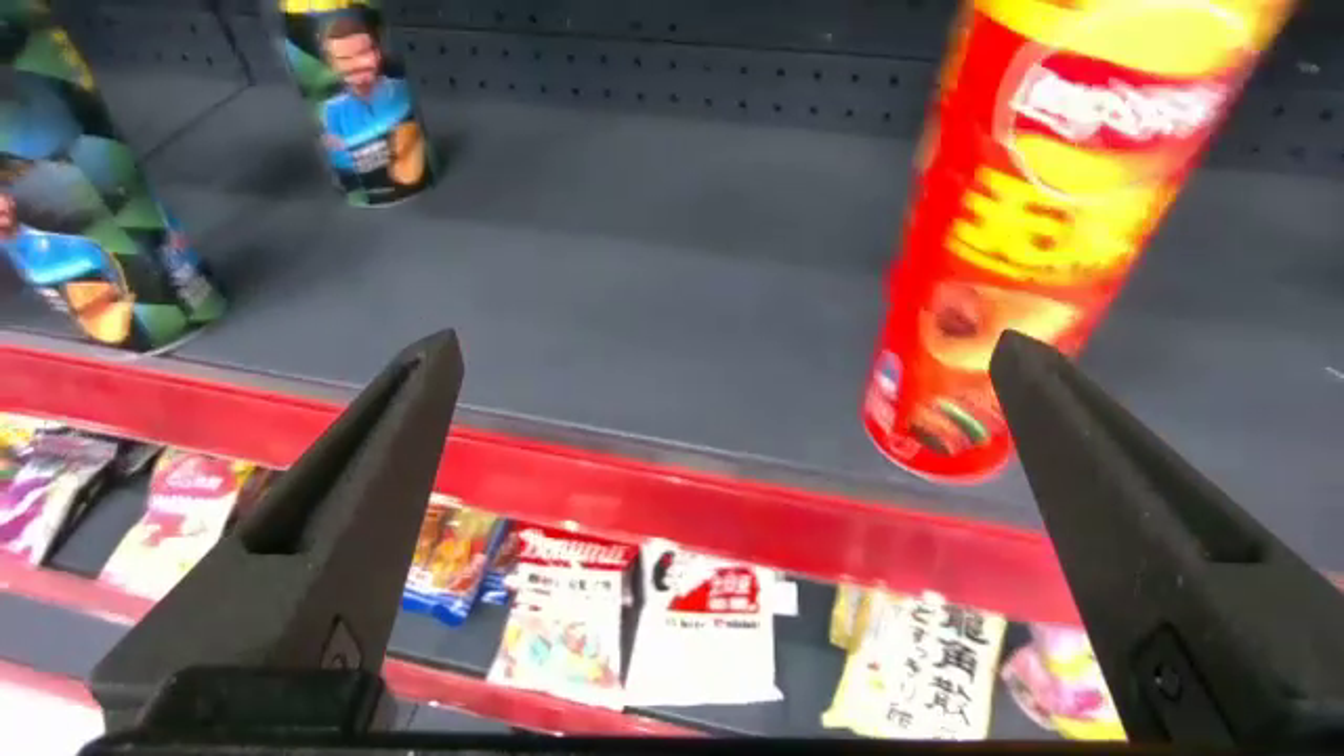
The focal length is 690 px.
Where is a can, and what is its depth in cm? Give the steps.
Position in the image: (347, 72)
Opposite edges: (314, 111), (404, 76)
Size in pixels = sqrt((404 - 314)^2 + (111 - 76)^2) = 97 px
Actual size: about 5.2 cm
Depth = focal length * actual size / size in pixels = 690 * 5.2 / 97 = 37.0 cm
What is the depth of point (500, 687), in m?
0.637
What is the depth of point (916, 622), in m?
0.635
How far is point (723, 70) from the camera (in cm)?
46.7
